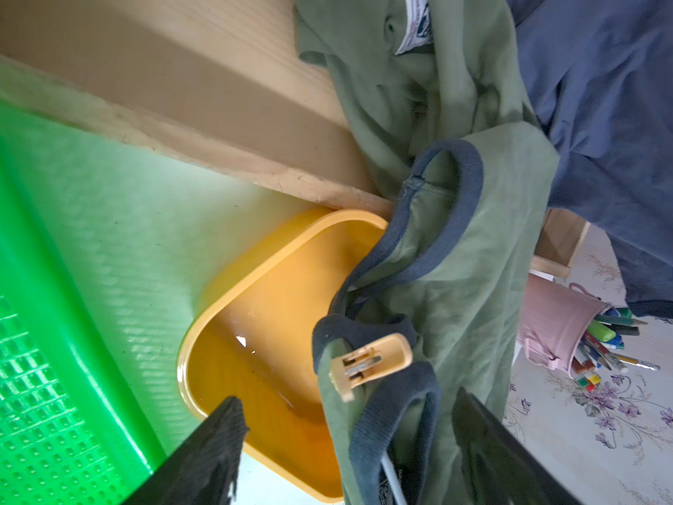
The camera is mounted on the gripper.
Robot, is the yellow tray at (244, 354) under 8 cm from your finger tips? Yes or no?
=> no
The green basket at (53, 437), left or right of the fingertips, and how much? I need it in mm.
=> 196 mm left
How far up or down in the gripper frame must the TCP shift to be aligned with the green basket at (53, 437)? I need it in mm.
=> 100 mm down
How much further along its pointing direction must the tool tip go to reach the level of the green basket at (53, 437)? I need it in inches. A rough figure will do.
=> 2 in
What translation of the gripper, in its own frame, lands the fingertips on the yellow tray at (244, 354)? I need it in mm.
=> 90 mm left / 94 mm down / 113 mm forward
